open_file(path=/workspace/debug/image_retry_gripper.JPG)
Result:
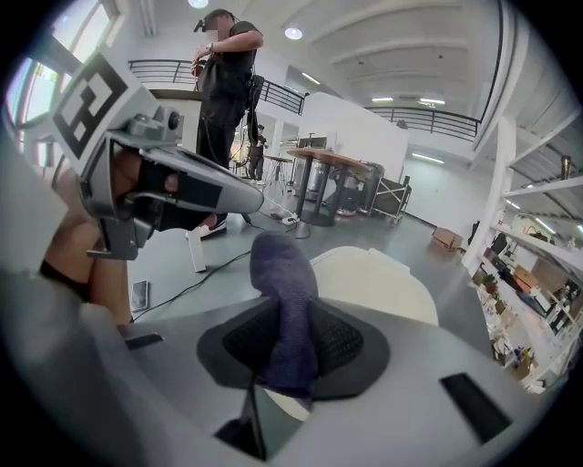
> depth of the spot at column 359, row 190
6.9 ft
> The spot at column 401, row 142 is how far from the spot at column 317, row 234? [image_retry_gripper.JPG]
10.2 ft
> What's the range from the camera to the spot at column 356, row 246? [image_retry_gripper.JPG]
4.1 ft
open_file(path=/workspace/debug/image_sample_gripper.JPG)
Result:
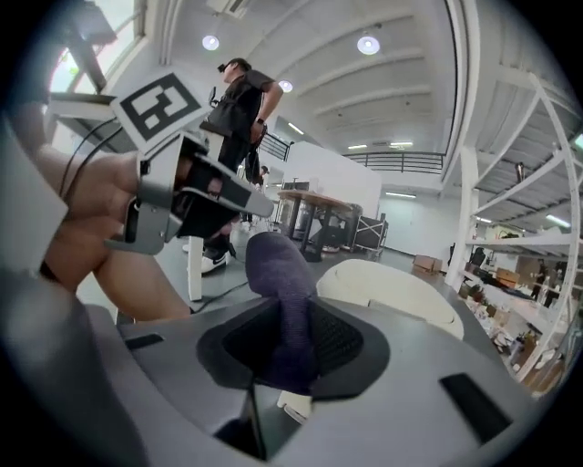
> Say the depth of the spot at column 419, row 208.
13.1 ft
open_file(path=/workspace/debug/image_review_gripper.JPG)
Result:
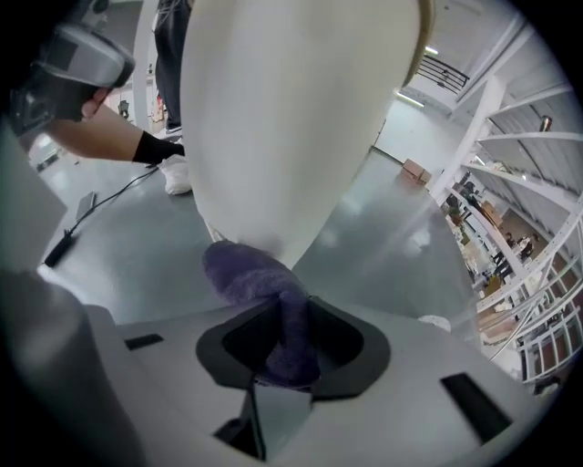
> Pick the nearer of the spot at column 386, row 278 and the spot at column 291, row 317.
The spot at column 291, row 317
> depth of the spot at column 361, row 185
2.6 ft
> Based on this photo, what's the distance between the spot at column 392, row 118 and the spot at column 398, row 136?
2.3 ft
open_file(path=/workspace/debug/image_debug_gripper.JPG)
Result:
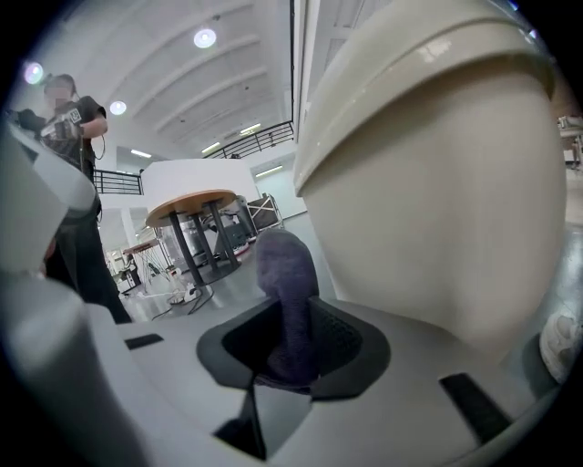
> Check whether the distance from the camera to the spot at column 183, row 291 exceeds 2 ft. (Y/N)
Y
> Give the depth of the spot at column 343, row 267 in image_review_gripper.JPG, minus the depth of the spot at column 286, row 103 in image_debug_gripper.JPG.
-14.7 ft
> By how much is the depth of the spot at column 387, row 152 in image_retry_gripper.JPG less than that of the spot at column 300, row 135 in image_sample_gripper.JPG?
13.3 ft
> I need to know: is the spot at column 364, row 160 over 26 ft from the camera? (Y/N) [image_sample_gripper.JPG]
N
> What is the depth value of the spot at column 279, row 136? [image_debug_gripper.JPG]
15.4 ft
